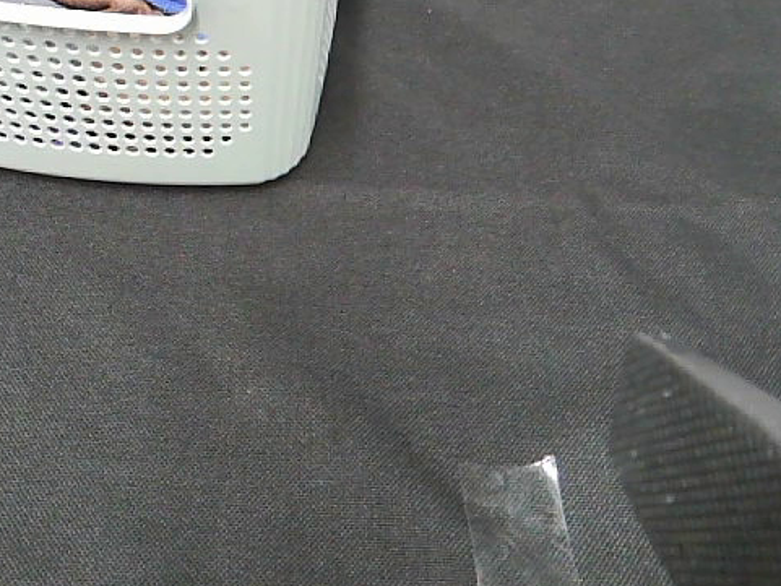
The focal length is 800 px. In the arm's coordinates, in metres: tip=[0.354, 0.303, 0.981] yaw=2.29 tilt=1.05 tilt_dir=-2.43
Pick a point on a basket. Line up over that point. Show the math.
Basket: pixel (109, 91)
Spot straight below the gripper: below the picture
Error right in the picture ≈ -0.088 m
Error up in the picture ≈ 0.237 m
Picture right, in the arm's axes = (cos(yaw), sin(yaw)) = (cos(2.29), sin(2.29)) = (-0.659, 0.752)
Picture up, in the arm's axes = (-sin(yaw), cos(yaw)) = (-0.752, -0.659)
Move = error right × picture right + error up × picture up = -0.088 × (-0.659, 0.752) + 0.237 × (-0.752, -0.659) = (-0.120, -0.222) m
New position = tip + move = (0.354, 0.303) + (-0.120, -0.222) = (0.234, 0.081) m
Length of the move = √((-0.120)² + (-0.222)²) = 0.252 m
Lined up to begin with (within 0.02 m)? 0.252 ≥ 0.02, so no
